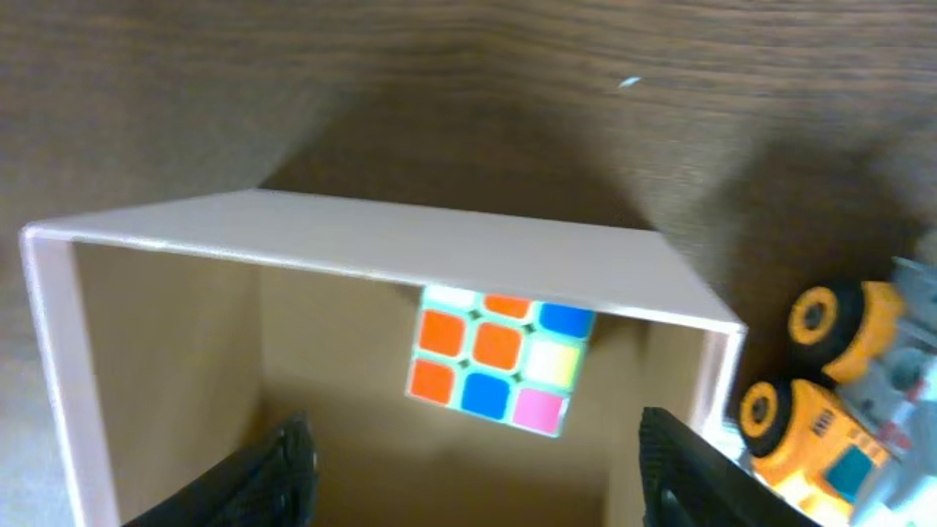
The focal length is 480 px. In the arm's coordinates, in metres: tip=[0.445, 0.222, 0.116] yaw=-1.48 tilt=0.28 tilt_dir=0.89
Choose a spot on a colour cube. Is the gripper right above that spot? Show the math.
Colour cube: pixel (499, 344)
Going straight down, the gripper lands at: (508, 312)
Gap right in the picture: about -0.003 m
Gap up in the picture: about -0.013 m
Picture right, in the arm's axes = (cos(yaw), sin(yaw)) = (cos(-1.48), sin(-1.48)) = (0.091, -0.996)
Picture up, in the arm's axes = (-sin(yaw), cos(yaw)) = (0.996, 0.091)
Move = gap right * picture right + gap up * picture up = -0.003 * (0.091, -0.996) + (-0.013) * (0.996, 0.091) = (-0.013, 0.002) m
Goal = tip + move = (0.445, 0.222) + (-0.013, 0.002) = (0.432, 0.224) m
Length of the move = sqrt((-0.013)^2 + 0.002^2) = 0.013 m
Lined up (within 0.02 m)? 0.013 < 0.02, so yes
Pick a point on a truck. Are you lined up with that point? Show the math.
Truck: pixel (841, 436)
Going straight down, the gripper lands at: (508, 312)
Gap right in the picture: about 0.110 m
Gap up in the picture: about -0.035 m
Picture right, in the arm's axes = (cos(yaw), sin(yaw)) = (cos(-1.48), sin(-1.48)) = (0.091, -0.996)
Picture up, in the arm's axes = (-sin(yaw), cos(yaw)) = (0.996, 0.091)
Move = gap right * picture right + gap up * picture up = 0.110 * (0.091, -0.996) + (-0.035) * (0.996, 0.091) = (-0.025, -0.113) m
Goal = tip + move = (0.445, 0.222) + (-0.025, -0.113) = (0.420, 0.109) m
Length of the move = sqrt((-0.025)^2 + (-0.113)^2) = 0.116 m
Lined up (within 0.02 m)? 0.116 >= 0.02, so no
